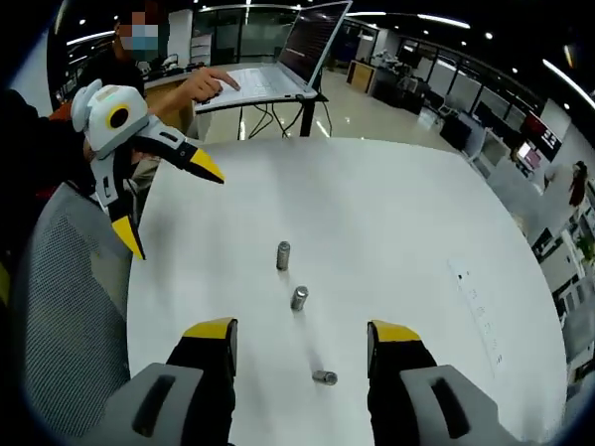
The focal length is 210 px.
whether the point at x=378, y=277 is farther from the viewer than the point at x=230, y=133 Nope.
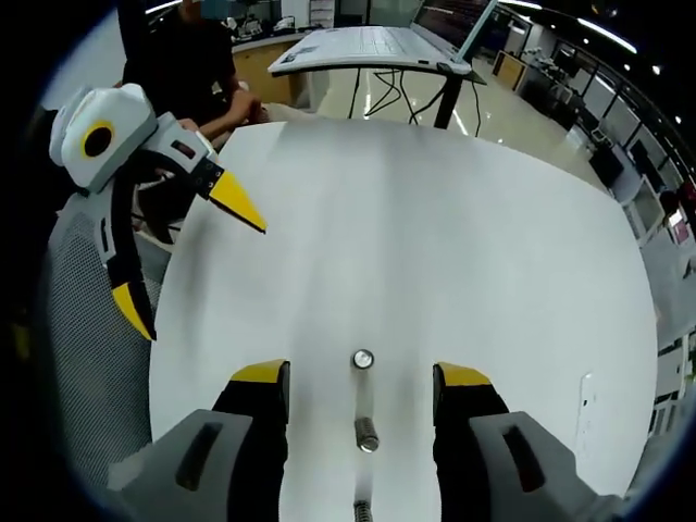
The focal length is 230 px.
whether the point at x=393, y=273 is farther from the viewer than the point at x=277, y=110 Nope.
